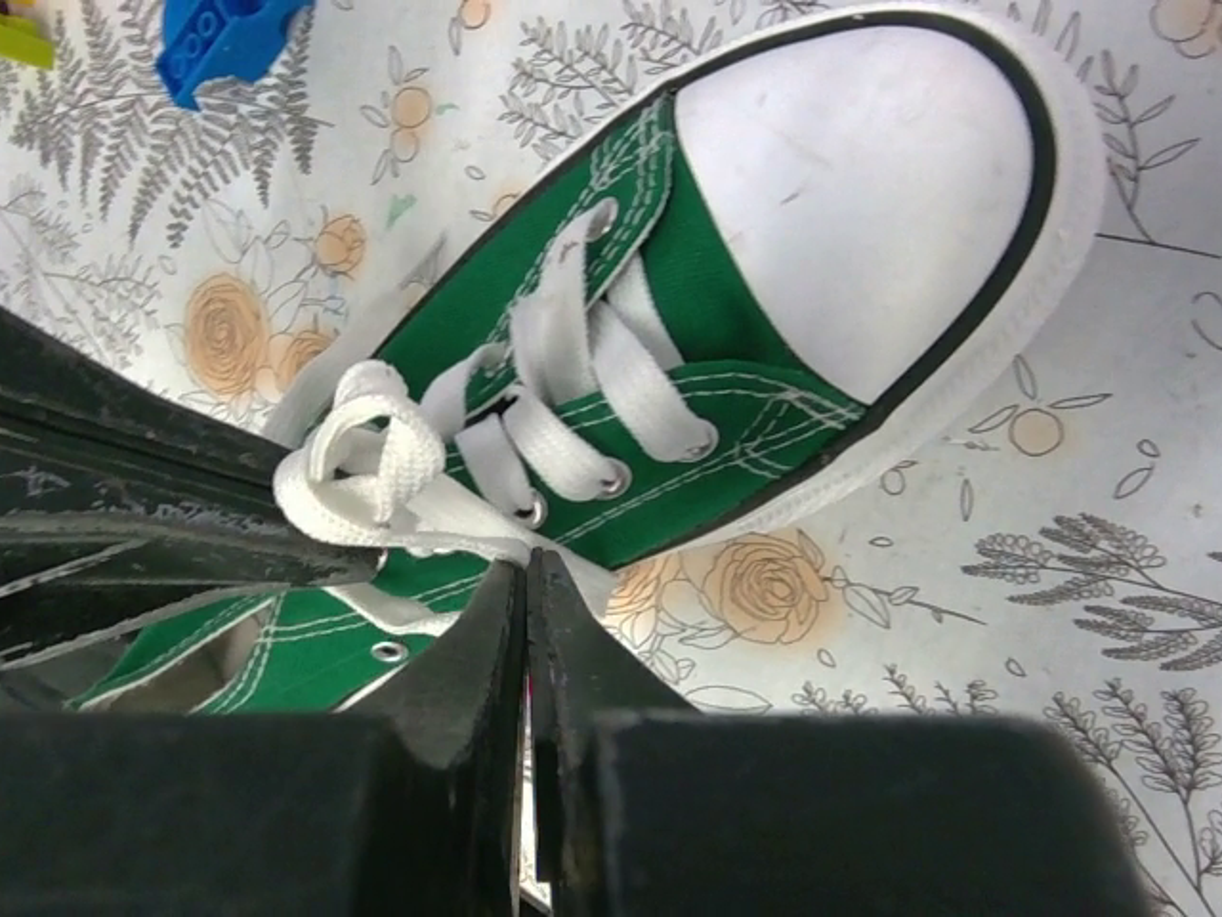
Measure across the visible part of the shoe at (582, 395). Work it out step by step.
True span ≈ 8.3 cm
Edges: (472, 246), (694, 545)
Apparent span = √((694 - 472)² + (545 - 246)²) = 372 px
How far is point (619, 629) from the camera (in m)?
0.21
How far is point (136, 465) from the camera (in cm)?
12.5
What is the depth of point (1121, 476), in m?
0.16
